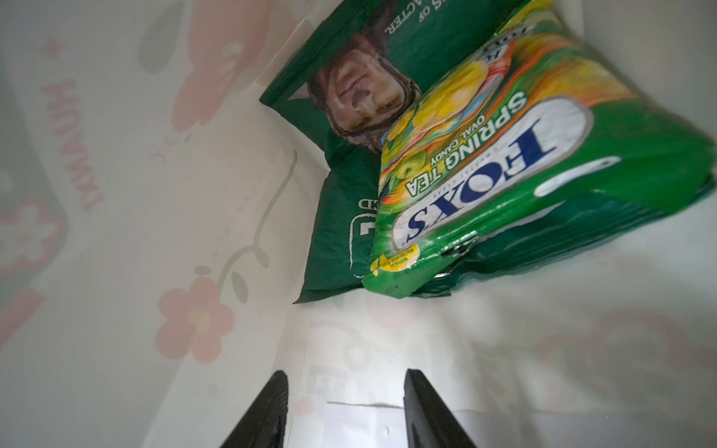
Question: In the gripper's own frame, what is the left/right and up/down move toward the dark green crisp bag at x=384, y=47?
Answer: 1.1in to the right, 4.7in up

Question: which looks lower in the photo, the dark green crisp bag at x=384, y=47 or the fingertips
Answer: the fingertips

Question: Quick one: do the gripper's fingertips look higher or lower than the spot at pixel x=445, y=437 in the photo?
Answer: higher

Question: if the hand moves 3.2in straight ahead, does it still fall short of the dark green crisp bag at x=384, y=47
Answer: yes

